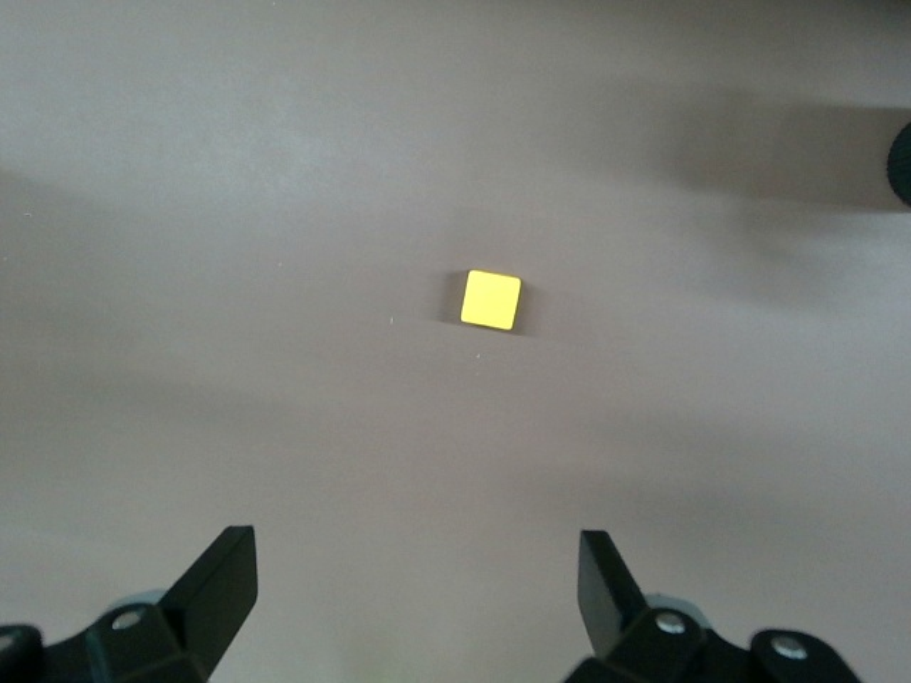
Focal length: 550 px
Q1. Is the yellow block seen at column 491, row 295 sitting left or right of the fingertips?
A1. right

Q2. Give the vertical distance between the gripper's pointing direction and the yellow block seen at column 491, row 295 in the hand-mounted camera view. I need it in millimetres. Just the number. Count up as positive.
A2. 64

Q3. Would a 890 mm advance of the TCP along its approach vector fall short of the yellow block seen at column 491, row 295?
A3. no

